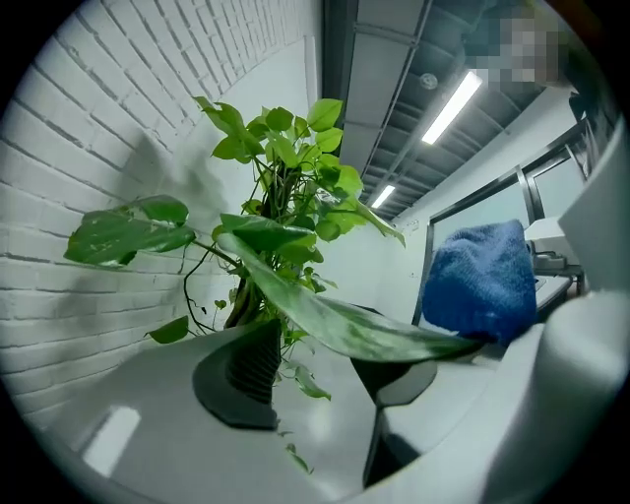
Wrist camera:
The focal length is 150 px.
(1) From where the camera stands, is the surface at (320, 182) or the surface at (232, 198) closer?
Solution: The surface at (320, 182)
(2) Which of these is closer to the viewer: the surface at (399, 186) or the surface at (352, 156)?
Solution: The surface at (352, 156)
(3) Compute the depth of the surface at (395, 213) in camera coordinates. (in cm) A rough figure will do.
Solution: 433 centimeters
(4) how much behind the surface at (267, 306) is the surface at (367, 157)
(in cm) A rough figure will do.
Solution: 181 centimeters
